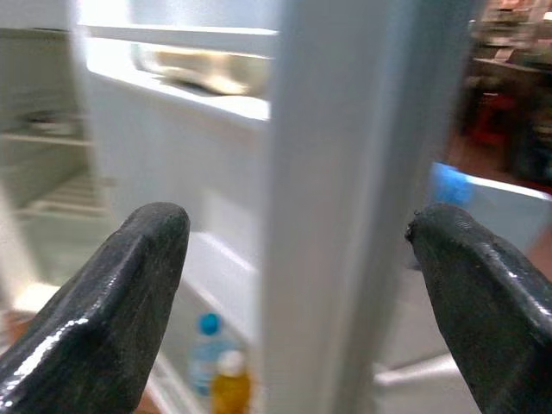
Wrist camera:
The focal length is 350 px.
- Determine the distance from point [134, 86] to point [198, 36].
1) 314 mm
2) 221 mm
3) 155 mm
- 3
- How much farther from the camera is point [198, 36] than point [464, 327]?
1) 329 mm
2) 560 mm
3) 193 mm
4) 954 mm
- 3
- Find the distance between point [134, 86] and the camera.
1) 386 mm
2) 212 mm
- 1
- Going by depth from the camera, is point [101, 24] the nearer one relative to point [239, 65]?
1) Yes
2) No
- 2
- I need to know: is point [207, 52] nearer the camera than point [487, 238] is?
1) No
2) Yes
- 1
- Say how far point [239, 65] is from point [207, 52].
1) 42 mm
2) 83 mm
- 1
